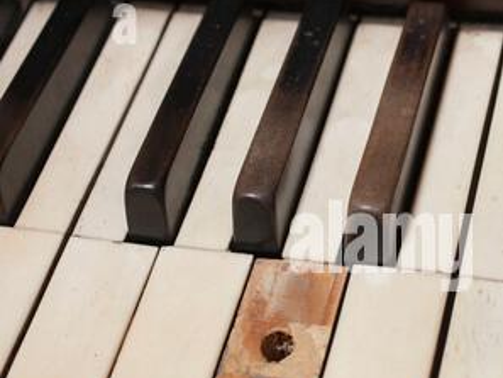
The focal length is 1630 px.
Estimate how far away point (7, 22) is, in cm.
43.7
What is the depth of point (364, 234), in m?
0.372
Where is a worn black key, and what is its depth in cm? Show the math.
Pixel: (397, 138)
Edge pixels: (363, 260), (431, 5)
Span in pixels = sqrt((431 - 363)^2 + (260 - 5)^2) = 264 px
True span ≈ 6.2 cm
Depth = focal length * true span / span in pixels = 1630 * 6.2 / 264 = 38.3 cm
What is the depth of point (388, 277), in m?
0.368
